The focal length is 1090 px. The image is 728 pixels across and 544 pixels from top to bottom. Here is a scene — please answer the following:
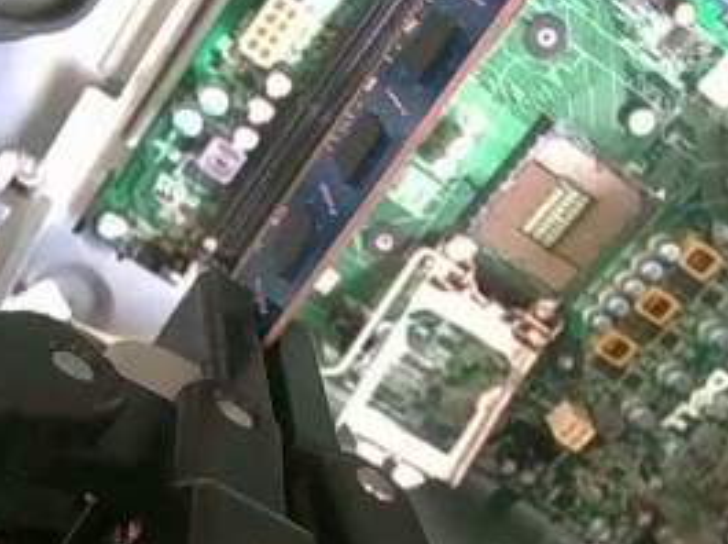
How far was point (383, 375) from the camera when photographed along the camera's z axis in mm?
366

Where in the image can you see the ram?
(424, 48)

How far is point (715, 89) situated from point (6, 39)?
20.7cm

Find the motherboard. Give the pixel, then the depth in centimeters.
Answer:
[696,136], 34.2 centimeters

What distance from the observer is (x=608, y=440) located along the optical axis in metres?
0.38

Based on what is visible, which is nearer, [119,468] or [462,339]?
[119,468]

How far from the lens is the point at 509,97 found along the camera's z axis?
332mm

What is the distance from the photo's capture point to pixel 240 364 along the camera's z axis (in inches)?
5.48

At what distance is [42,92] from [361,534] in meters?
0.26

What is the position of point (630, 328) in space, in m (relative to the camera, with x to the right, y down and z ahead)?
(0.085, 0.019, 0.366)

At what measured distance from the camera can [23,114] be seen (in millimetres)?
334

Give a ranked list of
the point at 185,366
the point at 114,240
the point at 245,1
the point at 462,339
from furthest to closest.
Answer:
the point at 462,339
the point at 114,240
the point at 245,1
the point at 185,366

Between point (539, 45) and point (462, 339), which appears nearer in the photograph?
point (539, 45)

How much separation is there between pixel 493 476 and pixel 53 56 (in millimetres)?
204

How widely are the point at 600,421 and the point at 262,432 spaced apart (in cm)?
27.5

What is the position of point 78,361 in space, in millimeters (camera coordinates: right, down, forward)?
(-30, 9, 113)

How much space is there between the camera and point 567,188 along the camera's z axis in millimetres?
345

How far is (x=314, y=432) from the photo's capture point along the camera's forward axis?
13.5 centimetres

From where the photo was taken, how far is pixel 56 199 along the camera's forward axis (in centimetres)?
33.7
